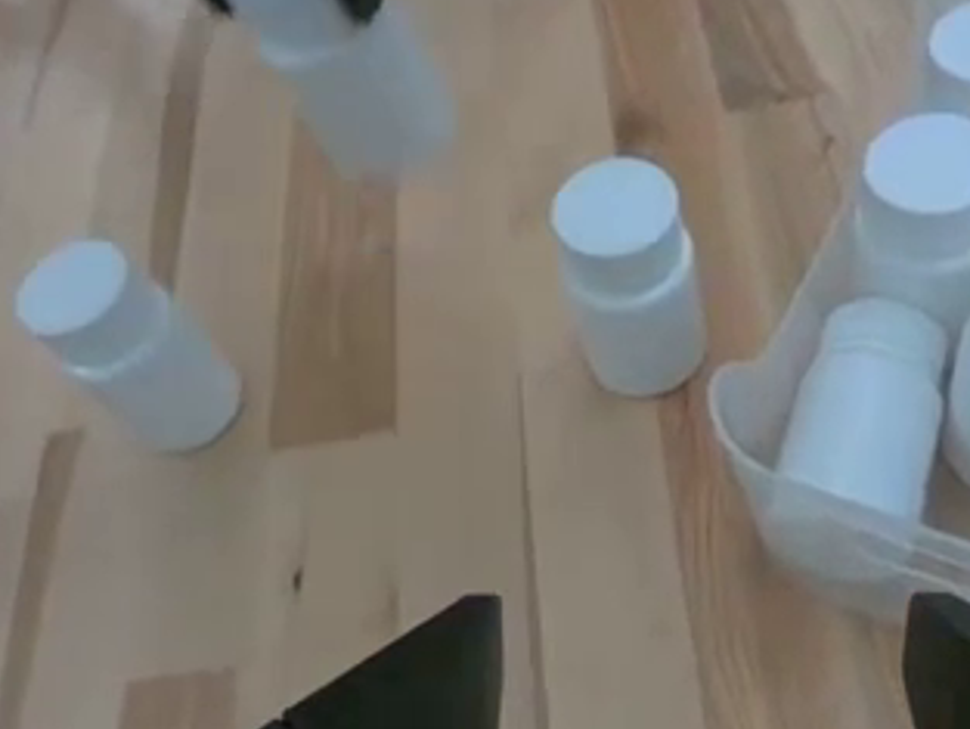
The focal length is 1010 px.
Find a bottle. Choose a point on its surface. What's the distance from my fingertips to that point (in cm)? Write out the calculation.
Where the fingertips would meet: pixel (710, 630), depth ≈ 10.9 cm
Bottle: pixel (100, 314), depth ≈ 29.4 cm
Forward = object depth - fingertip depth = 29.4 - 10.9 = 18.5 cm
Right of the fingertips ≈ -16.1 cm
Down from the fingertips ≈ -6.1 cm
Distance = √(forward² + right² + down²) = √(18.5² + (-16.1)² + (-6.1)²) = 25.3 cm
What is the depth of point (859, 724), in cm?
27.0
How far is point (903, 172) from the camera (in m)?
0.26
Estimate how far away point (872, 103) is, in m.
0.38
